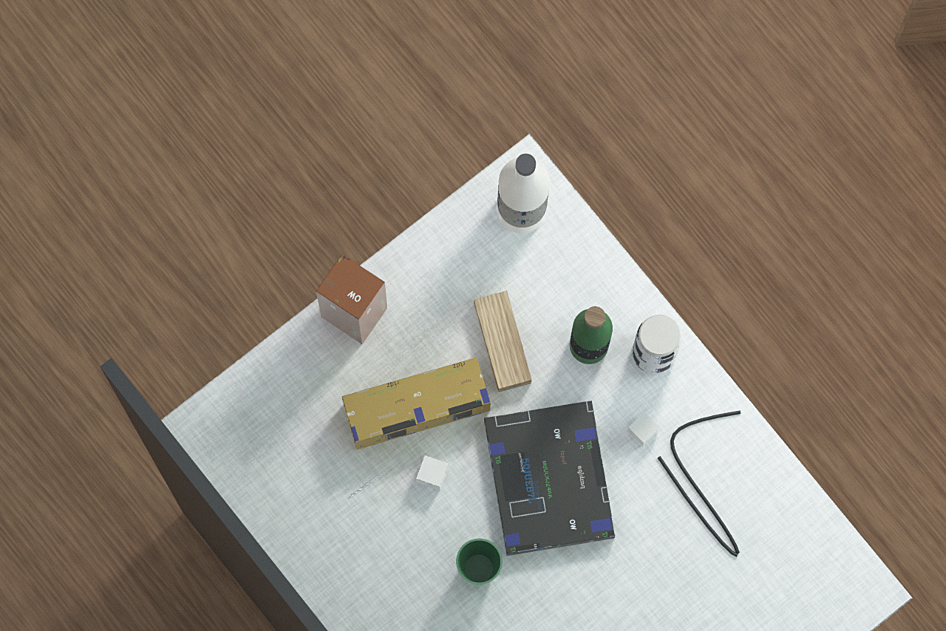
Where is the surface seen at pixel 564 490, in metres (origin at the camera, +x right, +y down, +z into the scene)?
(0.137, 0.264, 5.195)

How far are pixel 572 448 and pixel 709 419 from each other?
215 millimetres

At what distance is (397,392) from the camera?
517.8cm

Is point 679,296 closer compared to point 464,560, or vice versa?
point 464,560

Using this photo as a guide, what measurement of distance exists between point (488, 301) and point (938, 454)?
1.266 metres

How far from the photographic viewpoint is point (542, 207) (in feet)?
17.030

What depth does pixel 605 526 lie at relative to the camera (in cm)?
518.5

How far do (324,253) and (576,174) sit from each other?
480 mm

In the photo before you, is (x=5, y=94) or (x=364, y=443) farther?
(x=5, y=94)

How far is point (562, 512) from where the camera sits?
5.189m

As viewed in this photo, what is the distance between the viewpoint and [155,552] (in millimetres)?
6139

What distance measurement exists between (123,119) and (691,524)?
1.593 meters

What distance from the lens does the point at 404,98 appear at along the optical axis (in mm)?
6300

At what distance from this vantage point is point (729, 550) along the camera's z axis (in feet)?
17.072

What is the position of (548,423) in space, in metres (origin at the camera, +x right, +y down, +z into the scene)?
(0.114, 0.163, 5.214)

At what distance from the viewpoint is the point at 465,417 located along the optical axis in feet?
17.200
